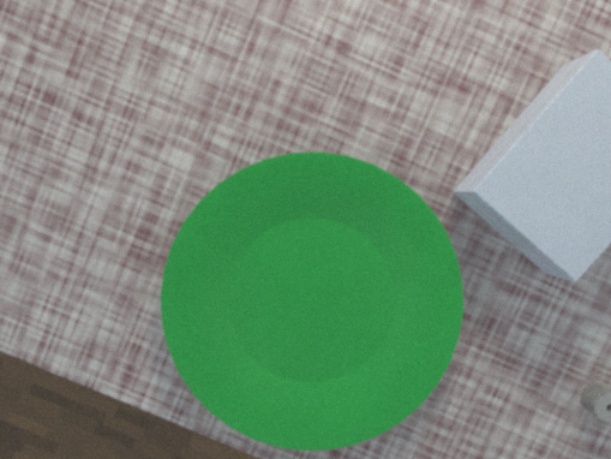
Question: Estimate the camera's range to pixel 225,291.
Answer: 40.1 centimetres

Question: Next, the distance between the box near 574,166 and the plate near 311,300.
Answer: 19.8 centimetres

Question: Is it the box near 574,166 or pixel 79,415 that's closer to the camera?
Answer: the box near 574,166

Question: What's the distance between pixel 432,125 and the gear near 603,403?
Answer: 23.5 centimetres

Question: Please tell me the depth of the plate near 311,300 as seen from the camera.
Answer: 40.4 centimetres

